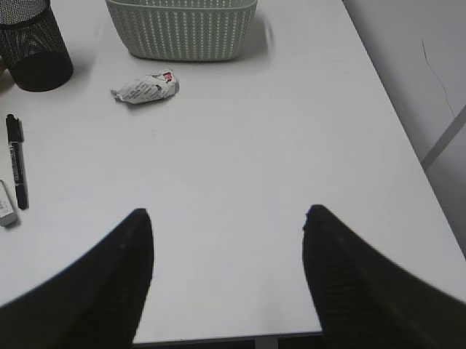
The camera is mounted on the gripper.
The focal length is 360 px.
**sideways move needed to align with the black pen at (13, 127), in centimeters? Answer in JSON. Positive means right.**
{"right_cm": -24.6}

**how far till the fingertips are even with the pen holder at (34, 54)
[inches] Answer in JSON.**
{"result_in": 13.9}

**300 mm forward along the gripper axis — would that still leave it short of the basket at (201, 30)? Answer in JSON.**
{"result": true}

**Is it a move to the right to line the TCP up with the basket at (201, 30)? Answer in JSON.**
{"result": false}

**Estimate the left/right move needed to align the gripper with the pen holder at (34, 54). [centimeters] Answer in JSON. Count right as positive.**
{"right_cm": -22.9}

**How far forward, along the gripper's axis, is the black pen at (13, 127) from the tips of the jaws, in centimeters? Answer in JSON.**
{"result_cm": 30.4}

